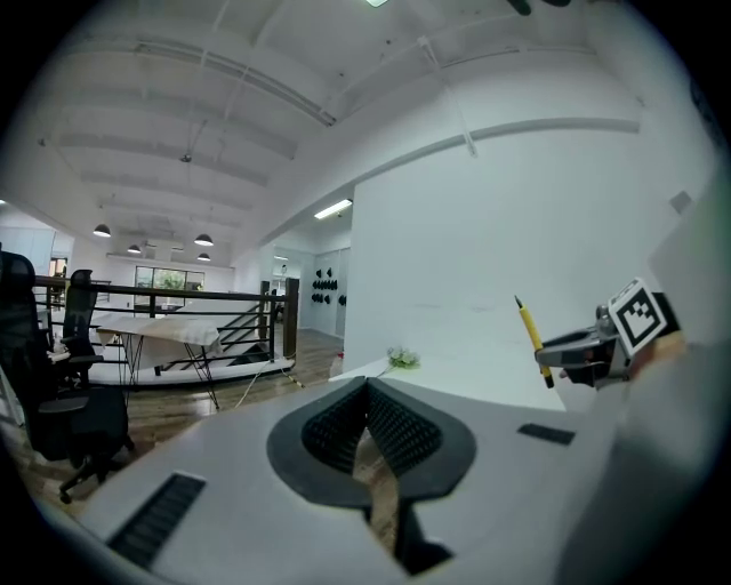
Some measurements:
(1) Camera-to-point at (361, 141) range in meters? Answer in JSON.
Solution: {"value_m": 1.46}
(2) Would you say the point at (508, 299) lies more than 1.5 meters from where the camera is? Answer in JSON.
Solution: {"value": false}
(3) Give me the range from the camera to the point at (392, 143). Answer in meters. Answer in JSON.
Solution: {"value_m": 1.19}
(4) depth of the point at (222, 375)
Answer in meters. Answer in JSON.
Solution: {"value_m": 1.59}
